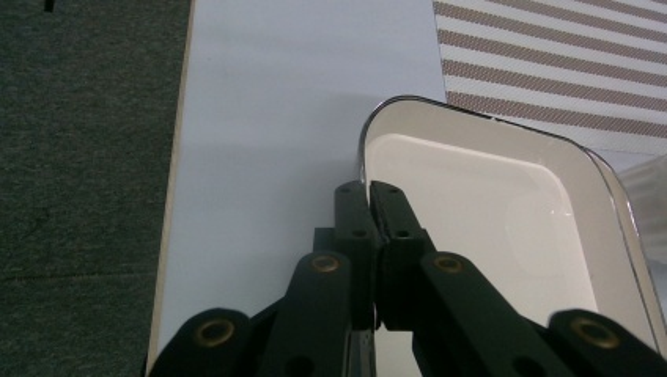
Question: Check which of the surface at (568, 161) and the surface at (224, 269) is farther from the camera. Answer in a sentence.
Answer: It would be the surface at (568, 161).

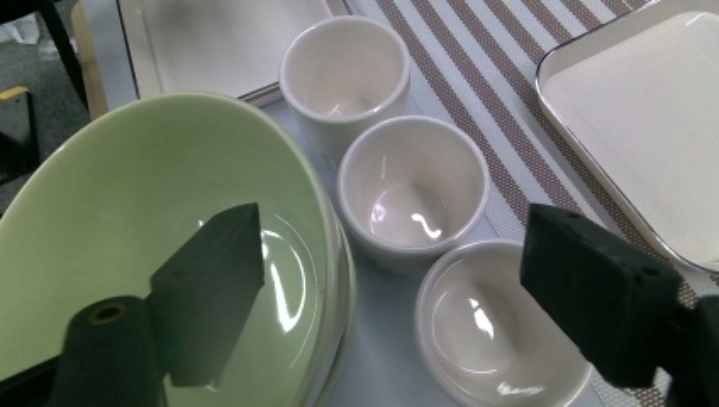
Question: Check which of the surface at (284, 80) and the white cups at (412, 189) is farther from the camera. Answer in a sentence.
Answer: It would be the white cups at (412, 189).

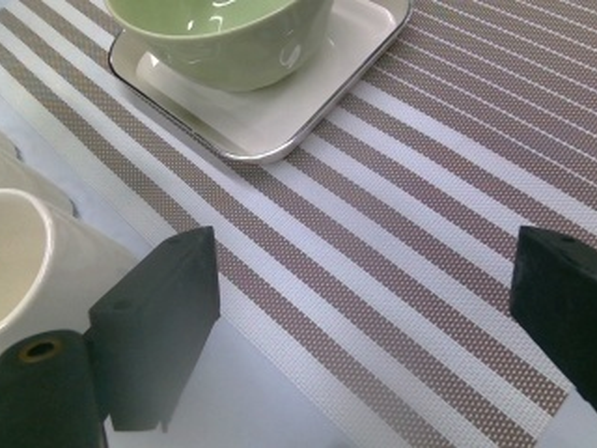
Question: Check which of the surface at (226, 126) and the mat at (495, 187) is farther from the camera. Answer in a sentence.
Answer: It would be the surface at (226, 126).

